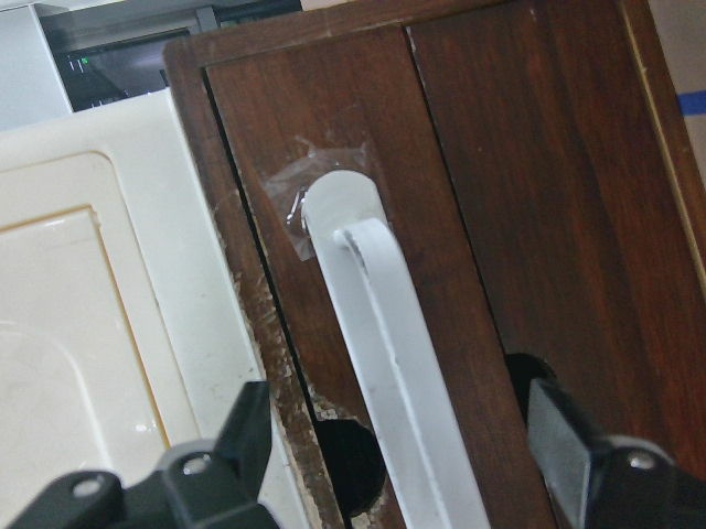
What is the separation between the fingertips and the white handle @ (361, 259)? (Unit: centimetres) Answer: 4.2 cm from the fingertips.
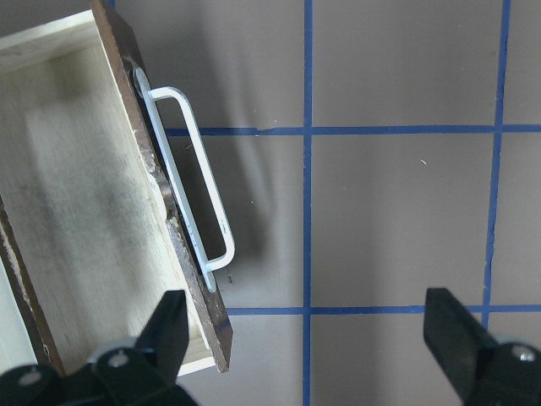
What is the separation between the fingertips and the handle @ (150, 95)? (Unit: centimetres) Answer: 24.7 cm from the fingertips.
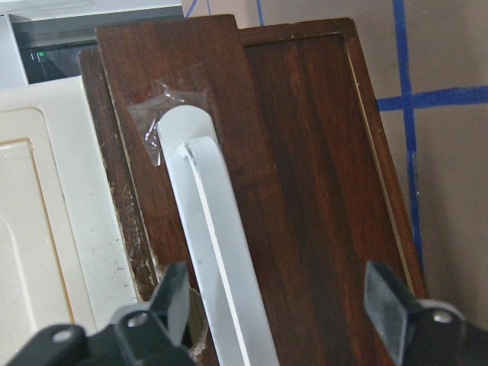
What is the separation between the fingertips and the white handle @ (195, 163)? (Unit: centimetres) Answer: 5.9 cm from the fingertips.
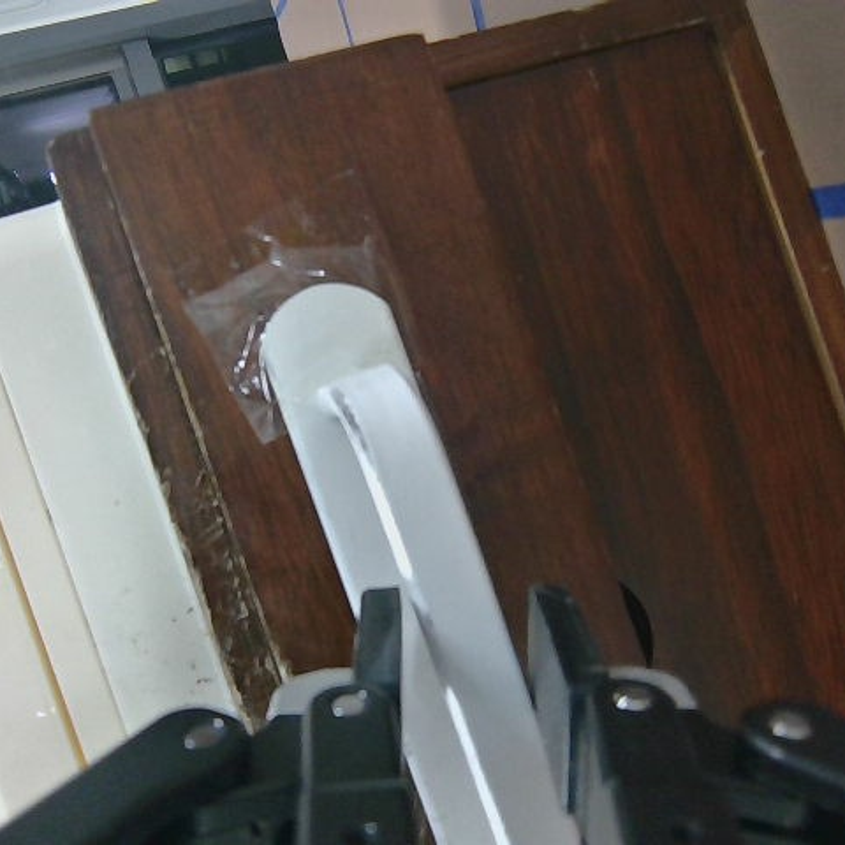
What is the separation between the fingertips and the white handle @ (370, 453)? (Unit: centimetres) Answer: 3.8 cm from the fingertips.
